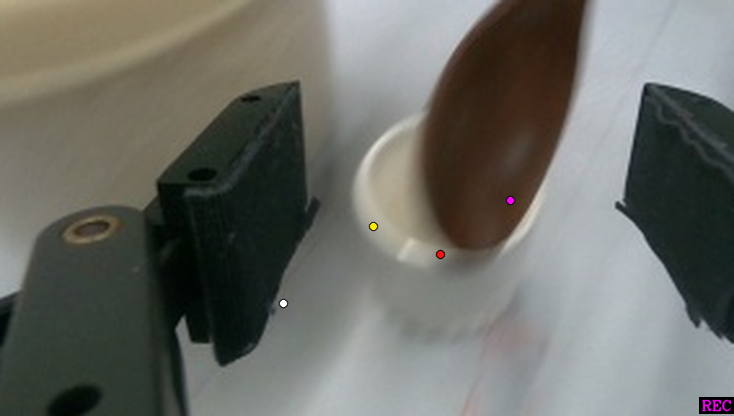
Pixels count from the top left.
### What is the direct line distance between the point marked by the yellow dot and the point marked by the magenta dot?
roughly 4.5 cm

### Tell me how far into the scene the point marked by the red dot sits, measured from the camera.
roughly 17.5 cm

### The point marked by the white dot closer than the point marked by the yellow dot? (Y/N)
N

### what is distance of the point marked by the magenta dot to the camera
roughly 16.7 cm

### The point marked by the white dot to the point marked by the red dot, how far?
roughly 9.7 cm

